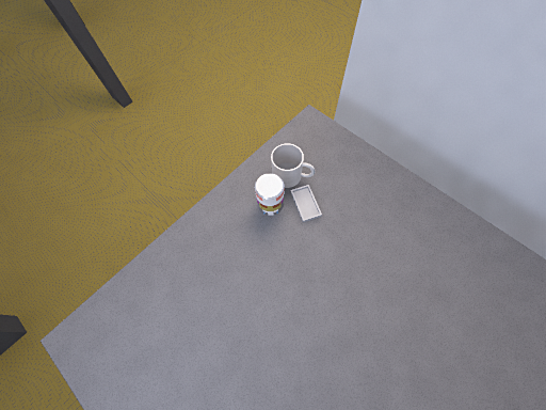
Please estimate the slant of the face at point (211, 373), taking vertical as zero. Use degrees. 90 degrees
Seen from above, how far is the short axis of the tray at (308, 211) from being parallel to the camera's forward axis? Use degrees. 72 degrees
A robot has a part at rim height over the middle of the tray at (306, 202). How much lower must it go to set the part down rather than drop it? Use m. 0.009 meters
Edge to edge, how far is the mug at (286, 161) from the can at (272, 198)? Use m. 0.025 meters
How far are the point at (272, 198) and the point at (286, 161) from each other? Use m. 0.200 meters
